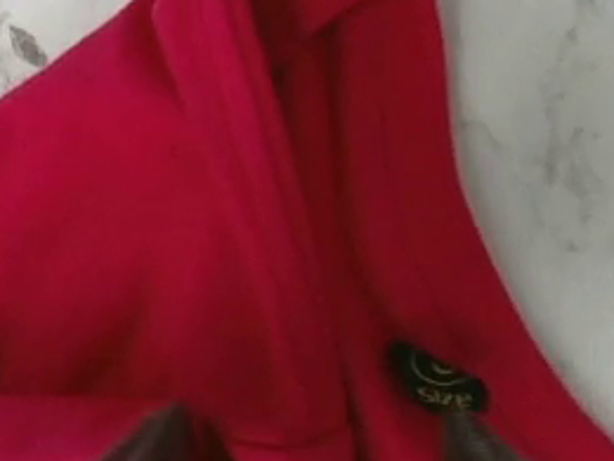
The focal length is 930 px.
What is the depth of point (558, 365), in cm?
17.8
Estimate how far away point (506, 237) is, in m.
0.18
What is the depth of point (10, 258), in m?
0.20
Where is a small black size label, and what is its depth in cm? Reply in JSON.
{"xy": [438, 377], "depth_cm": 17.3}
